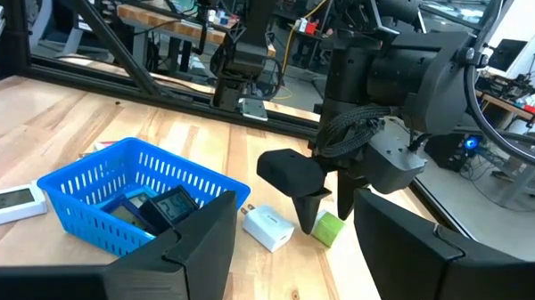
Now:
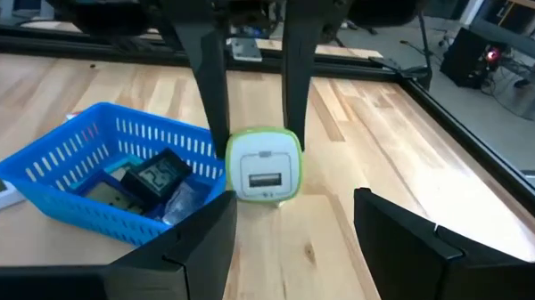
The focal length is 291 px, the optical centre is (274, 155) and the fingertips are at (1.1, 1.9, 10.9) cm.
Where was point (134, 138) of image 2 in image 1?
[152, 172]
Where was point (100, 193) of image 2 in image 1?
[119, 216]
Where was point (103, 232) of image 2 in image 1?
[115, 253]
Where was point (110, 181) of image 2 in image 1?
[128, 206]
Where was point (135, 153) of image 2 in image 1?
[150, 186]
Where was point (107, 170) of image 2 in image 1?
[127, 196]
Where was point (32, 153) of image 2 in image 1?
[70, 172]
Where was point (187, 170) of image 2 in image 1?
[195, 207]
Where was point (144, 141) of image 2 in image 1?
[160, 176]
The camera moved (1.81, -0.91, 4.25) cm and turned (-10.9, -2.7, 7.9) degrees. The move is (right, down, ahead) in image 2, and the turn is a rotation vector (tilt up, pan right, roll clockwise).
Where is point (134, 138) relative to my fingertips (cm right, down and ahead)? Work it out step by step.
Same point in image 1: (152, 172)
Lens distortion: small
Corrected for the turn = (152, 172) rotated by (10.9, 2.7, -7.9) degrees = (167, 132)
Parallax in x = 167 − 134 = 33 px
Pixels from centre = 167 − 274 = -107 px
Depth = (focal length × move right − pixels from centre × move ahead) ÷ parallax = (291 × 1.81 − (-107) × 4.25) ÷ 33 = (526.71 − (-454.75)) ÷ 33 = 981.46 ÷ 33 = 29.7 cm
Right of the camera = (x − centre x) × depth ÷ focal length = (134 − 274) × 29.7 ÷ 291 = -14.3 cm
Down from the camera = (y − centre y) × depth ÷ focal length = (138 − 155) × 29.7 ÷ 291 = -1.7 cm
From the fingertips = (right, down, depth) − fingertips = (-14.3, -1.7, 29.7) − (1.1, 1.9, 10.9) = (-15.4, -3.6, 18.8) cm
Between the fingers? no
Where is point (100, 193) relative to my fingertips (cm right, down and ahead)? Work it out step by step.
Same point in image 1: (119, 216)
Lens distortion: small
Corrected for the turn = (119, 216) rotated by (10.9, 2.7, -7.9) degrees = (146, 178)
Parallax in x = 146 − 100 = 46 px
Pixels from centre = 146 − 274 = -128 px
Depth = (focal length × move right − pixels from centre × move ahead) ÷ parallax = (291 × 1.81 − (-128) × 4.25) ÷ 46 = (526.71 − (-544)) ÷ 46 = 1070.71 ÷ 46 = 23.3 cm
Right of the camera ≈ -14.1 cm
Down from the camera ≈ 3.1 cm
From the fingertips = (right, down, depth) − fingertips = (-14.1, 3.1, 23.3) − (1.1, 1.9, 10.9) = (-15.2, 1.2, 12.4) cm
Between the fingers? no
